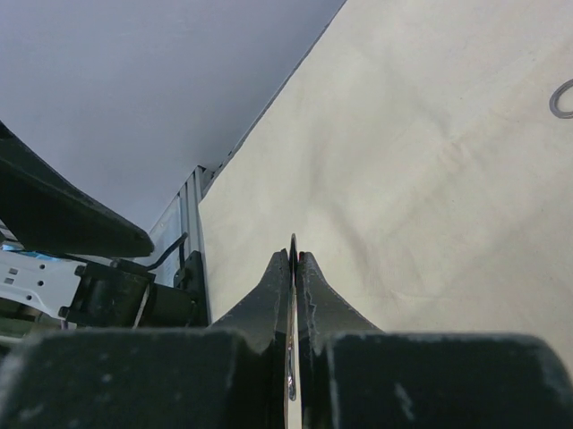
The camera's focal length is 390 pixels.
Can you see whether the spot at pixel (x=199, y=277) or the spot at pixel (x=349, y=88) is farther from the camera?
The spot at pixel (x=199, y=277)
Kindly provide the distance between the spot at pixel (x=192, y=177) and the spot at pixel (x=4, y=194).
Around 581 millimetres
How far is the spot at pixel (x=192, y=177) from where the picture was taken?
Around 750 millimetres
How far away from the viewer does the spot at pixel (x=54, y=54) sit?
Around 577 millimetres
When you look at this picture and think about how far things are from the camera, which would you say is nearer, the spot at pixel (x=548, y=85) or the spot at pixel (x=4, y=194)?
The spot at pixel (x=4, y=194)
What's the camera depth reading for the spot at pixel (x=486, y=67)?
Around 294 millimetres
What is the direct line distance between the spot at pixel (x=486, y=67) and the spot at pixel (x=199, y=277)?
Around 425 millimetres
